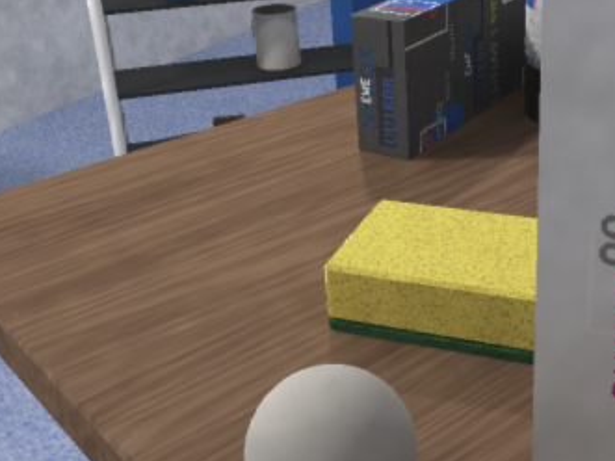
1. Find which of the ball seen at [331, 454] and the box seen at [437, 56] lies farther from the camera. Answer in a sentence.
Out of the ball seen at [331, 454] and the box seen at [437, 56], the one further from the camera is the box.
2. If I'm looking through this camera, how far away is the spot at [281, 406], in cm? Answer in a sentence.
By my estimate, the spot at [281, 406] is 29.8 cm from the camera.
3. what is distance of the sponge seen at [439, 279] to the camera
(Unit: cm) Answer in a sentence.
From the lens, the sponge seen at [439, 279] is about 39.2 cm away.
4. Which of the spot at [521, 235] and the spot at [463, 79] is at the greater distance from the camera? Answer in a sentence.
Of the pair the spot at [521, 235] and the spot at [463, 79], the one farther out is the spot at [463, 79].
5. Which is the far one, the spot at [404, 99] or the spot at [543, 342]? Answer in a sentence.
Measured from the camera, the farther of the spot at [404, 99] and the spot at [543, 342] is the spot at [404, 99].
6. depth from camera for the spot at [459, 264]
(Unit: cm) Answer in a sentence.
The spot at [459, 264] lies at roughly 40.2 cm from the camera.
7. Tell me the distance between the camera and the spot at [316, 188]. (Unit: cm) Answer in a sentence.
The range from the camera to the spot at [316, 188] is 56.7 cm.
